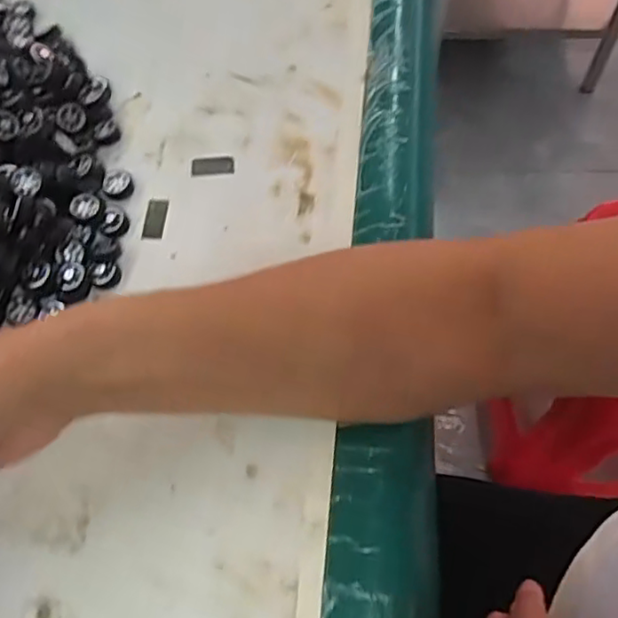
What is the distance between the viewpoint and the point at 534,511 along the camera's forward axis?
52.0 centimetres

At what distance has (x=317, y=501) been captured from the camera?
31.5 cm

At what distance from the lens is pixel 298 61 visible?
1.401ft

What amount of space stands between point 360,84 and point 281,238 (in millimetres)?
124

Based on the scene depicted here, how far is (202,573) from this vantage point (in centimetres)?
30.9

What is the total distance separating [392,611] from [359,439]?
0.08 meters

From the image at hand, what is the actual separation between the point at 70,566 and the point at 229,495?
0.09m

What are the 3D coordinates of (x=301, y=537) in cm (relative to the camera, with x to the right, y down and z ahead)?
(-0.4, 11.3, 31.1)

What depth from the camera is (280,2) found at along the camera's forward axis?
46.0 centimetres

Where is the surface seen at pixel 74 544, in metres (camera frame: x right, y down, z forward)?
(-0.120, 0.120, 0.319)

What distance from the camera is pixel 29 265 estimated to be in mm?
356

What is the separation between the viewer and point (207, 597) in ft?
1.00

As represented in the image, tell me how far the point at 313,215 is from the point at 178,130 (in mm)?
114

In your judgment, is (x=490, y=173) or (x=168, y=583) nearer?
(x=168, y=583)

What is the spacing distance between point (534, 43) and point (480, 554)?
118.3 centimetres

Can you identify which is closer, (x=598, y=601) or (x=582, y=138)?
(x=598, y=601)

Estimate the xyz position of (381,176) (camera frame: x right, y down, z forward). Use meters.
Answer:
(0.045, -0.083, 0.391)

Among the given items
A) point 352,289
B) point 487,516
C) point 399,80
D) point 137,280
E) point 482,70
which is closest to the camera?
point 352,289

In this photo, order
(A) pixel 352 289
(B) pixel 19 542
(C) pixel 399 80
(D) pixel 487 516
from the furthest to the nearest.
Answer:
(D) pixel 487 516, (C) pixel 399 80, (B) pixel 19 542, (A) pixel 352 289

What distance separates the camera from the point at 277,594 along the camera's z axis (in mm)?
303

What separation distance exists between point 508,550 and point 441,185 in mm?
906

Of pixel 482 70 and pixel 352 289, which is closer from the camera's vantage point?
pixel 352 289

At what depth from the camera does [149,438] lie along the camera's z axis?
1.101ft
